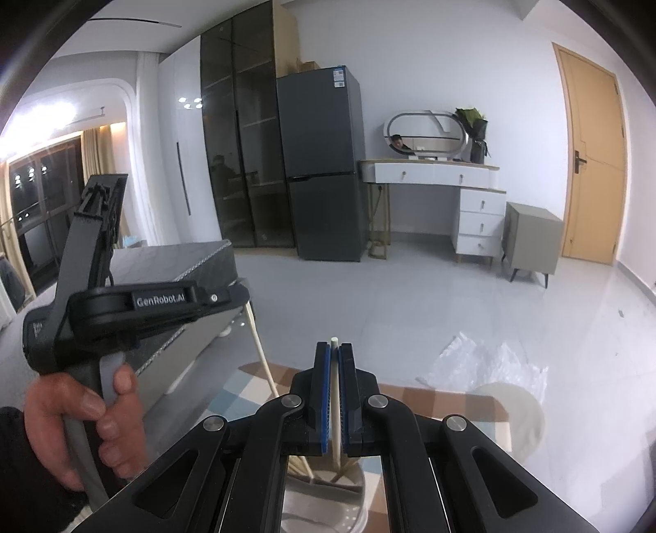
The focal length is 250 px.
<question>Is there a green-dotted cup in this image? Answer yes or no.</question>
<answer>no</answer>
<question>Estimate depth: the surface at (357, 254). Measure in m. Just the number.</question>
<answer>1.81</answer>
<question>Could you estimate how far the surface at (205, 349) is from the camera? Measure in m. Just the number.</question>
<answer>1.10</answer>
